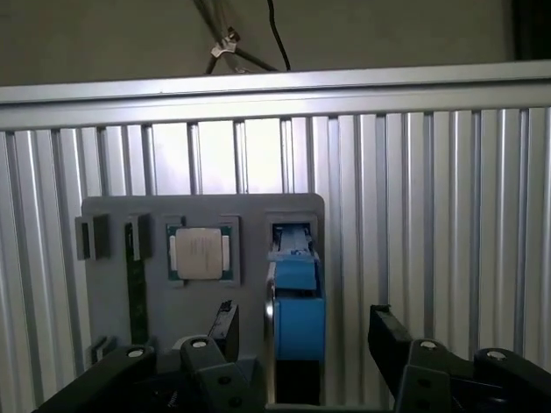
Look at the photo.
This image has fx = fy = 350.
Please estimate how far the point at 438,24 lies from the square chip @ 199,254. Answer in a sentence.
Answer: I get 113.7 cm.
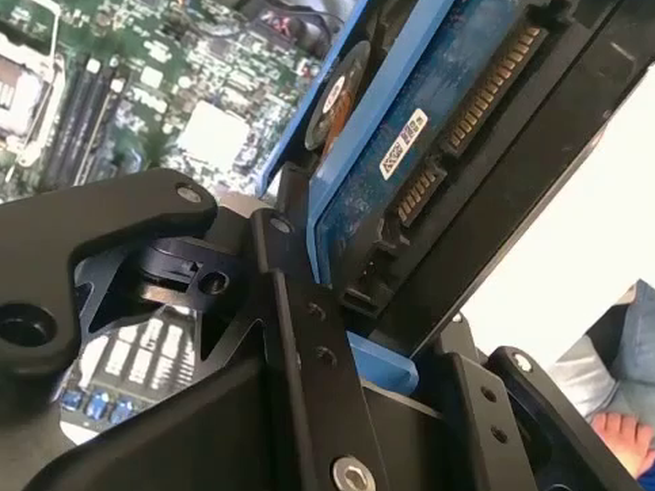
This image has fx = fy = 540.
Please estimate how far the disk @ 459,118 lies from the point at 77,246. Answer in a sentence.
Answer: I get 6.8 cm.
